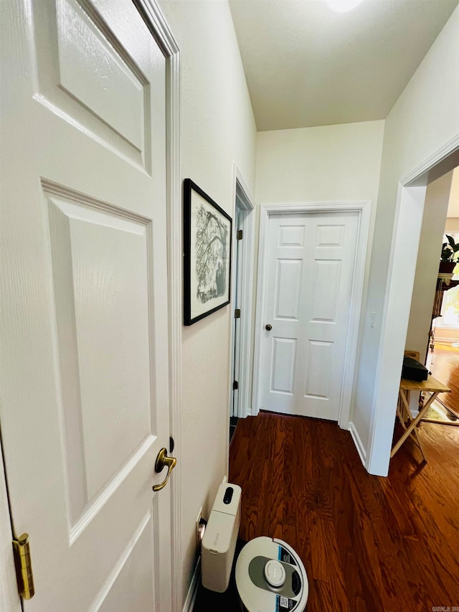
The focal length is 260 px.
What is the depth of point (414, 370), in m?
2.146
